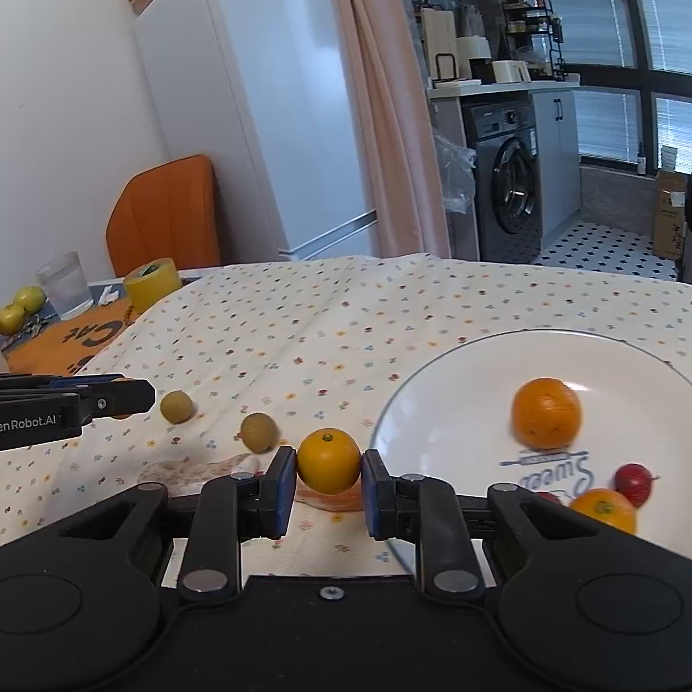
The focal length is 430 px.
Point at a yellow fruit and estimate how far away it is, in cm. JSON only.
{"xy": [327, 454], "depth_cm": 13.3}
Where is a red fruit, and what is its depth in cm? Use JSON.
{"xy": [632, 479], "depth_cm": 17.0}
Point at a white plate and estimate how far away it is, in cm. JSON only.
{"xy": [445, 426], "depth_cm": 25.2}
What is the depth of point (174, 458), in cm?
29.9
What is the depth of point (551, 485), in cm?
20.7
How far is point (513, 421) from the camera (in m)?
0.23
